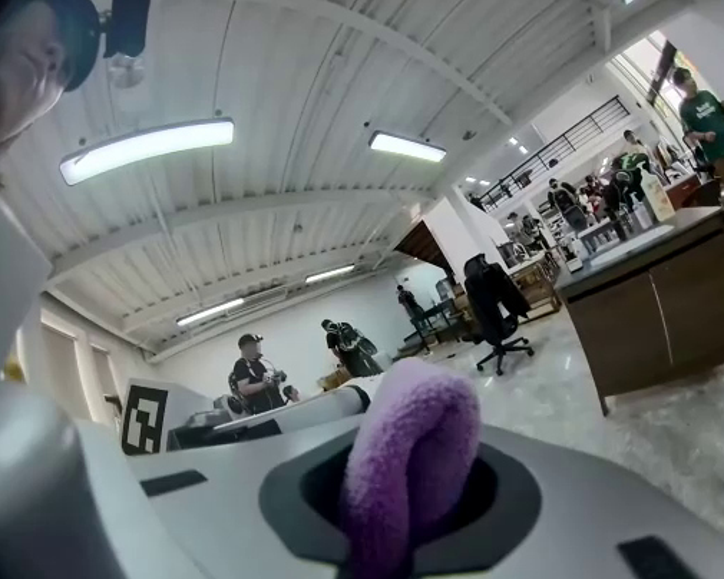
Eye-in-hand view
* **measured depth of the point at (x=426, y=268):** 5.5 meters
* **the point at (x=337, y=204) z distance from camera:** 3.0 meters
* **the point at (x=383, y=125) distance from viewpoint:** 2.1 meters
